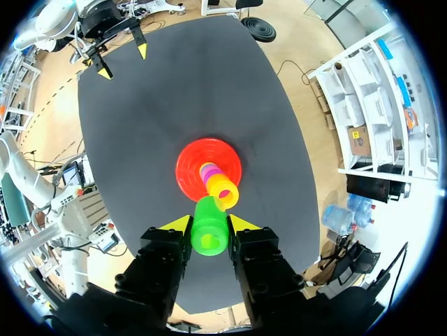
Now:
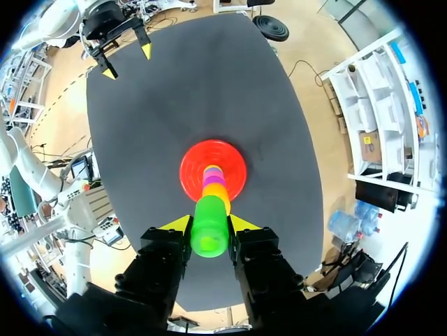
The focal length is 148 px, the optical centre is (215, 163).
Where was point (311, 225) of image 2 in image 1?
[307, 218]
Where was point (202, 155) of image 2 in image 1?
[197, 153]
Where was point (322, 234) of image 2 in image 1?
[318, 228]
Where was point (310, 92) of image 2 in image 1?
[298, 91]
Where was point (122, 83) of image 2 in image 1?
[117, 83]
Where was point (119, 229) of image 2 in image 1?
[113, 235]
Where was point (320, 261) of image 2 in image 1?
[318, 254]
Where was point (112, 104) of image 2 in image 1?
[104, 106]
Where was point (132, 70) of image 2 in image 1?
[124, 71]
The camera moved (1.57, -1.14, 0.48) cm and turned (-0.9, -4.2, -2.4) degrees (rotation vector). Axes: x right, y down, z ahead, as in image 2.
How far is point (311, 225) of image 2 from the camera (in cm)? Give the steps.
Match in image 1: (307, 218)
Lens distortion: too large to triangulate
Estimated depth ~ 40.2 cm
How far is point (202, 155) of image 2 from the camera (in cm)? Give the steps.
Match in image 1: (197, 153)
Lens distortion: small
Corrected for the turn = (197, 153) rotated by (0.9, 4.2, 2.4) degrees = (208, 150)
Shift in x = 208 - 202 = 6 px, too small to triangulate
Estimated depth ~ 36.3 cm
